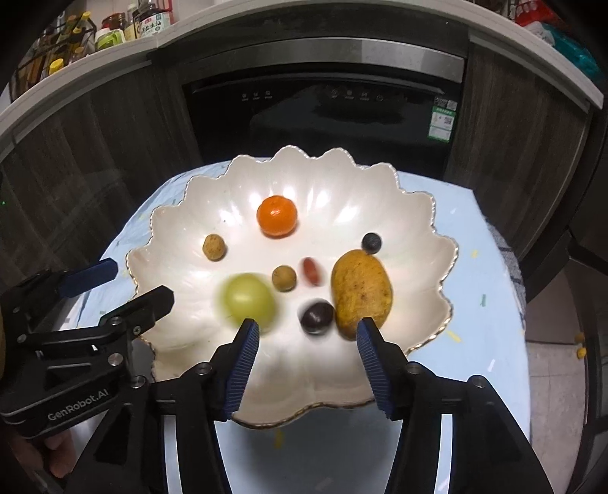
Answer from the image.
Do you think the surface at (x=476, y=153) or the surface at (x=379, y=230) is closer to the camera? -> The surface at (x=379, y=230)
How much farther than the surface at (x=416, y=165) is the surface at (x=216, y=144) from the camera? (Unit: mm) -> 95 millimeters
Is the surface at (x=439, y=314) nearer the camera than the surface at (x=383, y=148) is? -> Yep
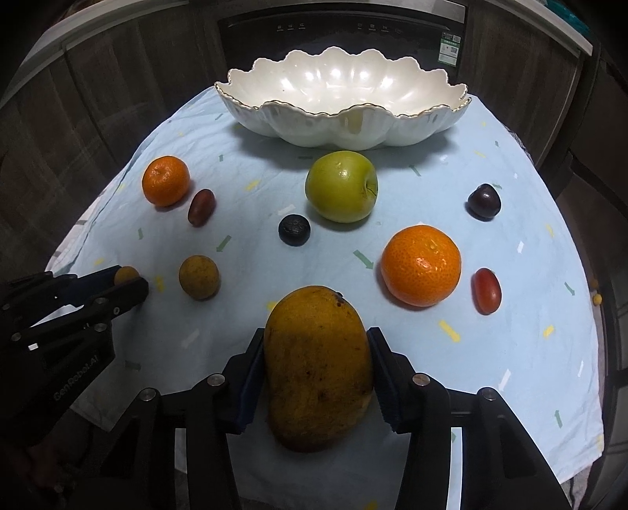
Do you think the surface at (x=435, y=86) or the surface at (x=345, y=186) is closer to the camera? -> The surface at (x=345, y=186)
How much farther than the surface at (x=472, y=296) is the surface at (x=316, y=214) from the camera? (Unit: mm) -> 39 millimeters
Is the surface at (x=415, y=96) nearer the camera than the surface at (x=440, y=406) is? -> Nope
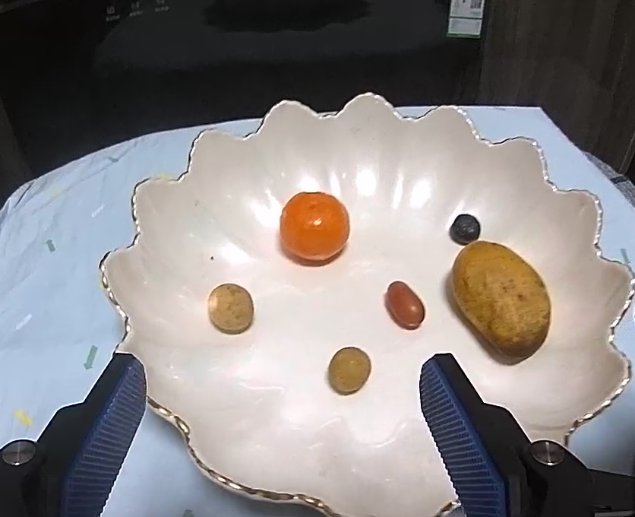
Do you think the surface at (x=137, y=476) or the surface at (x=21, y=490) is closer to the camera? -> The surface at (x=21, y=490)
How much farther than the surface at (x=455, y=160) is the surface at (x=155, y=10) from the camera? (Unit: mm) -> 95 millimeters
Is the surface at (x=470, y=391) nearer the camera than the surface at (x=217, y=415) is? -> Yep
